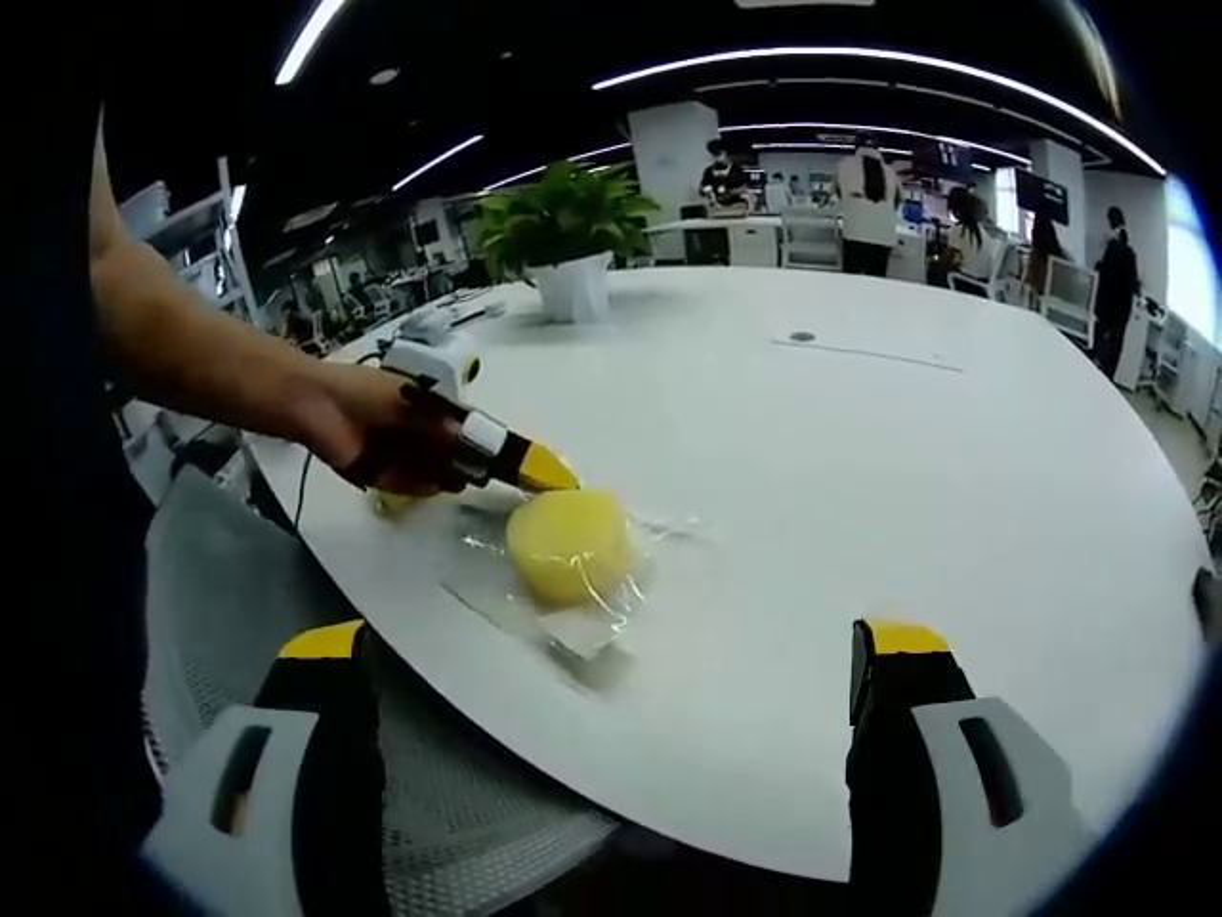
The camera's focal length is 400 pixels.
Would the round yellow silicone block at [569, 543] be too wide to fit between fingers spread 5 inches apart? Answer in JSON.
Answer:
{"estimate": false}
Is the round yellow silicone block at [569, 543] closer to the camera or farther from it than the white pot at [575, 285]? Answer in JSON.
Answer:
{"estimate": "closer"}
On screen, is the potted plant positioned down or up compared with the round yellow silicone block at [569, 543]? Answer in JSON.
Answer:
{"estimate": "up"}
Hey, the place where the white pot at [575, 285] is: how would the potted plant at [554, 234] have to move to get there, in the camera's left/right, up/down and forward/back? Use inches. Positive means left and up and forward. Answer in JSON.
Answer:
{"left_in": -1.4, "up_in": -3.2, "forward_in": 2.6}
